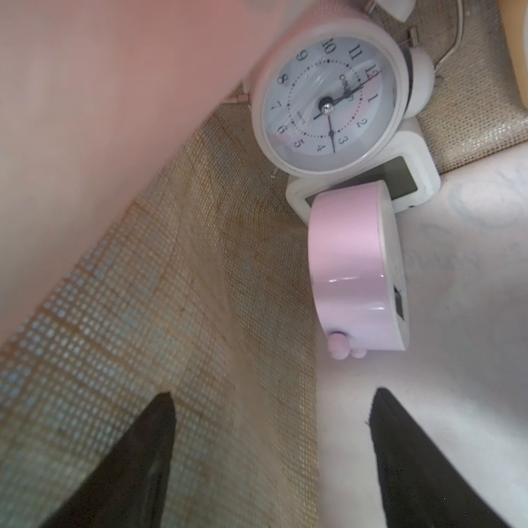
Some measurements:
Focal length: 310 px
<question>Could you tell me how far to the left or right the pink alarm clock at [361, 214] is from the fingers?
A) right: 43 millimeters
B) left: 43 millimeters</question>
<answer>A</answer>
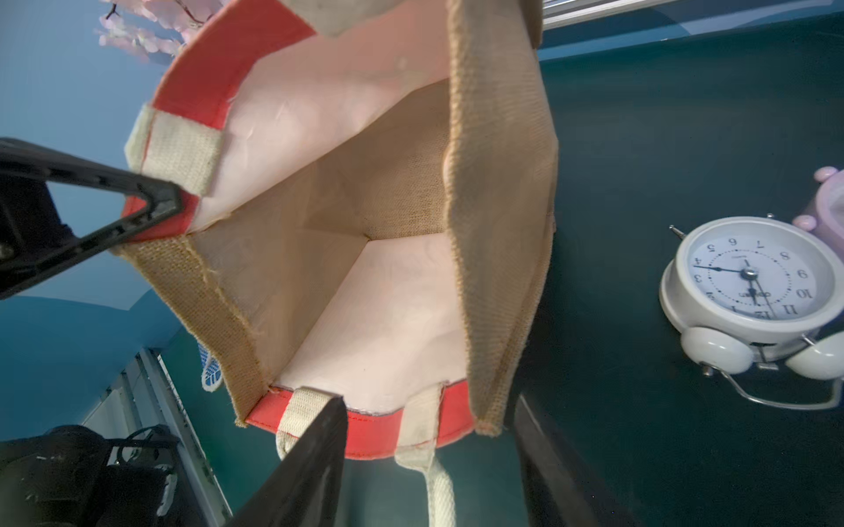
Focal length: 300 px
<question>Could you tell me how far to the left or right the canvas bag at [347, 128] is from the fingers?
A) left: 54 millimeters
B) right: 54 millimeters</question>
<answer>A</answer>
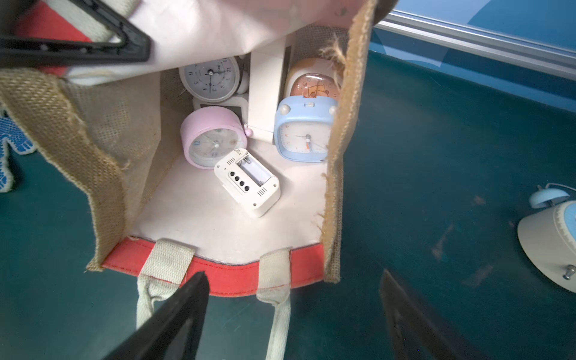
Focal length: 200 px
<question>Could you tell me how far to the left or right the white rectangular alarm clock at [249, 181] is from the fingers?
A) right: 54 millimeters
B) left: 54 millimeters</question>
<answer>B</answer>
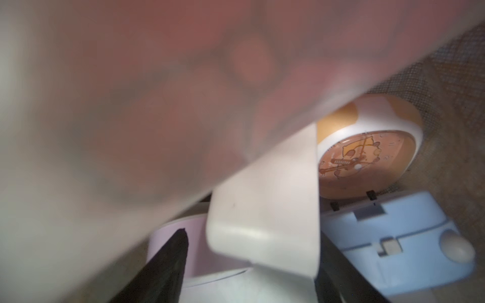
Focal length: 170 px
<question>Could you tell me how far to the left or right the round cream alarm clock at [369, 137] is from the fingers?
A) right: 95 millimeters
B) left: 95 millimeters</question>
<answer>A</answer>
